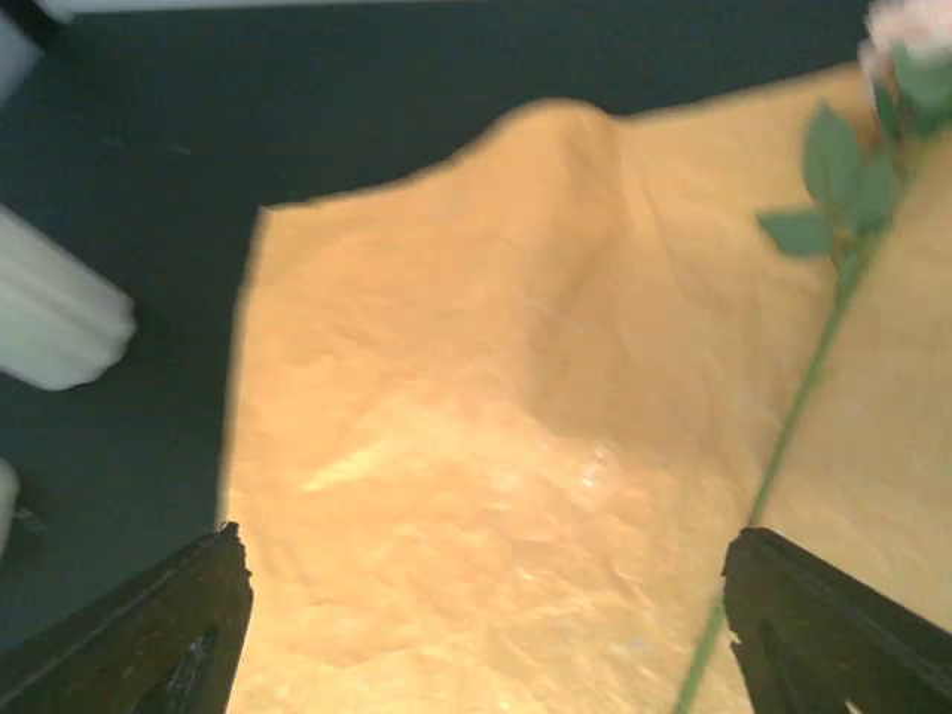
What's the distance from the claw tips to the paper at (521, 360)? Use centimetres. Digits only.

21.0

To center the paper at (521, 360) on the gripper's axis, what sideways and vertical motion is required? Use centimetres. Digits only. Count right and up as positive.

(+2.0, -6.1)

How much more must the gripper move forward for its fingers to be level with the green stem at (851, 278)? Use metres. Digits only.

0.217

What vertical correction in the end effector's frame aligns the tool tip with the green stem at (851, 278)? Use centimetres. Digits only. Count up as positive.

-2.1

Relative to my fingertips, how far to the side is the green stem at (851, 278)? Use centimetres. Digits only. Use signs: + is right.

+19.0

